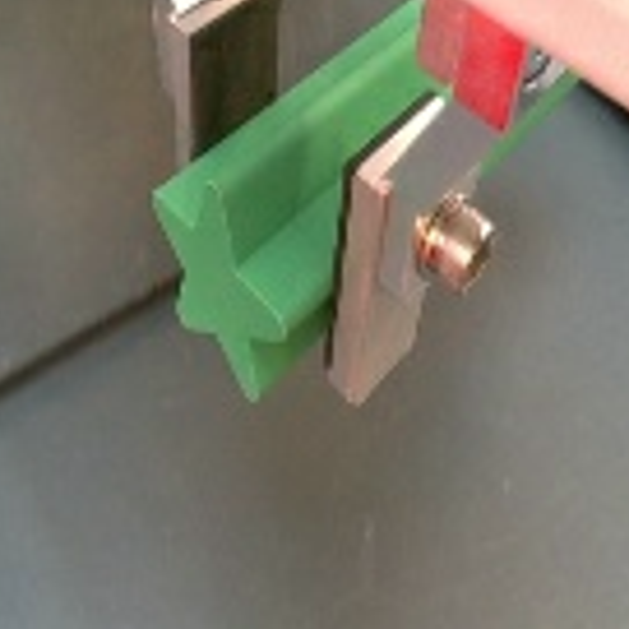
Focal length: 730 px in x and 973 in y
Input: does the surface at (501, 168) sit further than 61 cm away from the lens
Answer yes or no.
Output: No.
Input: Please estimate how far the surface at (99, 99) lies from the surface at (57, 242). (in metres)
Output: About 0.035 m.
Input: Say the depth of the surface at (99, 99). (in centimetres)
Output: About 22.3 cm.
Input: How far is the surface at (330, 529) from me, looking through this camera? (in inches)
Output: About 8.1 in.
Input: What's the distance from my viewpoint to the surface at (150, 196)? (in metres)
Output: About 0.232 m.
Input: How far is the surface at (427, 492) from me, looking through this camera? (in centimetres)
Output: About 21.4 cm.
